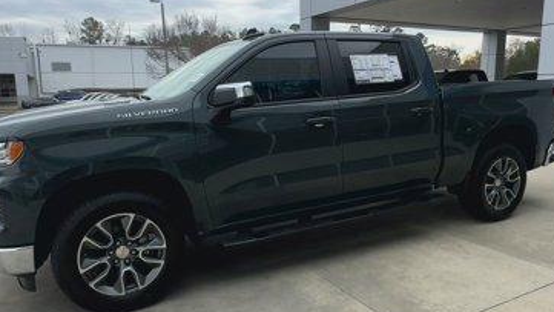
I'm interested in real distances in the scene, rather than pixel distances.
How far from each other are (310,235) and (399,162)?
1.24 m

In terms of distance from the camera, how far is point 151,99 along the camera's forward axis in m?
3.83

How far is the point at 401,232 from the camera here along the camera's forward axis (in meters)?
4.99

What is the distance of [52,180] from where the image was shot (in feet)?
10.3

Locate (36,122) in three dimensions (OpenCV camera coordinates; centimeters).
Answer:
(-159, -22, 318)

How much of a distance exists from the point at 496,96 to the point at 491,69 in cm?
2162

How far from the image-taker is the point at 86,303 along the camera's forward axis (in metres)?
3.33

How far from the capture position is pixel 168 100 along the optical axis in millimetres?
3544

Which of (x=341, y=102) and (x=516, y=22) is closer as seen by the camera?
(x=341, y=102)

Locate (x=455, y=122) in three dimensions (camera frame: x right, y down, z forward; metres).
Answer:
(1.73, -0.33, 4.66)

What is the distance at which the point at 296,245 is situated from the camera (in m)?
4.73

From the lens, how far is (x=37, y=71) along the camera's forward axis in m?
49.8

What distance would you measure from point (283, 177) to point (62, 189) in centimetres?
161

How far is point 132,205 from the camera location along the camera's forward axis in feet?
11.1

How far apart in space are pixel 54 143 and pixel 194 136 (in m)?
0.92

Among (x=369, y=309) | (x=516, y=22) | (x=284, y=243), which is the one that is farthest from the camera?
(x=516, y=22)

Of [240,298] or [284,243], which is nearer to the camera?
[240,298]

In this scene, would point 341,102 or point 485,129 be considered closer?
point 341,102

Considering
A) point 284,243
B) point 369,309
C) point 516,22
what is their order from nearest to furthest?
point 369,309 < point 284,243 < point 516,22

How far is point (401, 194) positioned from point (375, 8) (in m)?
13.3

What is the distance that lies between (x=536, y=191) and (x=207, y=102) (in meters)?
5.17

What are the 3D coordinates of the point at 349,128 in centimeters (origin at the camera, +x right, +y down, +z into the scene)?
(61, -23, 408)

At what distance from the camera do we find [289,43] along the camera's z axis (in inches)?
159
